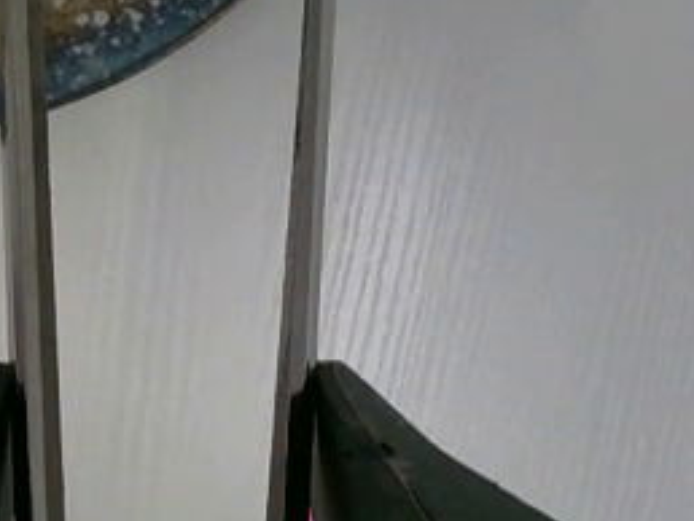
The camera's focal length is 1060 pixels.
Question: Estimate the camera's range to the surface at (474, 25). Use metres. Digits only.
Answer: 0.294

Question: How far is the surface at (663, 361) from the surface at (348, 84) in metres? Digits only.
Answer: 0.126

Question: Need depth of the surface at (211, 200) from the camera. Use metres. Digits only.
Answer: 0.292

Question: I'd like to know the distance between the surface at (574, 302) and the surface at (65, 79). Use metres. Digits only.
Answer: 0.158

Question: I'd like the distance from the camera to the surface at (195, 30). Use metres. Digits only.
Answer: 0.262

